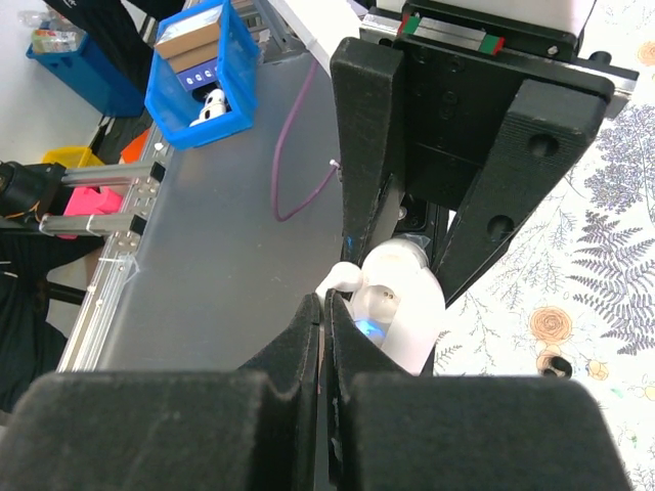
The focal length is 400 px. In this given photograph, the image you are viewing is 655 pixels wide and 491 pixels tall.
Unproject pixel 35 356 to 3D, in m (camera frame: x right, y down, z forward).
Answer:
(-0.586, 0.214, 0.797)

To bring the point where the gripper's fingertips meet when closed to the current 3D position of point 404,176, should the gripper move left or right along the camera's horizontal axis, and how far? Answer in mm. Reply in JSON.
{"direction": "right", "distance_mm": 34}

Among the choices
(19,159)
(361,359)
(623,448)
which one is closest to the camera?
(361,359)

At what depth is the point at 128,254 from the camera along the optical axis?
0.701 meters

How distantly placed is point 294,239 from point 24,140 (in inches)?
78.77

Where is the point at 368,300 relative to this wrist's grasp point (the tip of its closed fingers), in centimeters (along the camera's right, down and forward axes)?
(1.8, 0.1, 1.3)

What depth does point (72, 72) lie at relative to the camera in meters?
1.899

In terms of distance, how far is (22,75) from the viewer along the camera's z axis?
189.3 centimetres

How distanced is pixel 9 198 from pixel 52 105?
5.235ft

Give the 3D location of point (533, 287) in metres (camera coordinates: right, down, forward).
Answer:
(0.224, 0.041, 0.434)

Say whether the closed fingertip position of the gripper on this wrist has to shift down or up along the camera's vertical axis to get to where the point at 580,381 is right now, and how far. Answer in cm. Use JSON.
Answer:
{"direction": "down", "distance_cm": 10.8}

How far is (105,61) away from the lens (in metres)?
1.896

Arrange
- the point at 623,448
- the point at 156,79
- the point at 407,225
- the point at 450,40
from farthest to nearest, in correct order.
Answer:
the point at 156,79 > the point at 407,225 > the point at 623,448 > the point at 450,40

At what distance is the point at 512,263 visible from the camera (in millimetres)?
452

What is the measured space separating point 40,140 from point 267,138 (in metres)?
1.882

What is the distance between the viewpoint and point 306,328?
105mm

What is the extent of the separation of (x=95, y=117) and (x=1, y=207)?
170.4cm

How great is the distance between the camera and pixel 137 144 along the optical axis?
1.560 m

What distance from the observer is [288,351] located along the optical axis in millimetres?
90

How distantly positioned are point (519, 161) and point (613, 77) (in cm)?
3.1

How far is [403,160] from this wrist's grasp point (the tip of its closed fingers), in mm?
64

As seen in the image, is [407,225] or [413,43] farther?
[407,225]

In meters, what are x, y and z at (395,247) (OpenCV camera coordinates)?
(0.026, -0.001, 0.155)

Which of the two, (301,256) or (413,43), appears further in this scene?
(301,256)

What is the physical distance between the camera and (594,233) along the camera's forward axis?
0.432m

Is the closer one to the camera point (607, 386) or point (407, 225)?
point (607, 386)

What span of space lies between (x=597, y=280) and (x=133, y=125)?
2292 mm
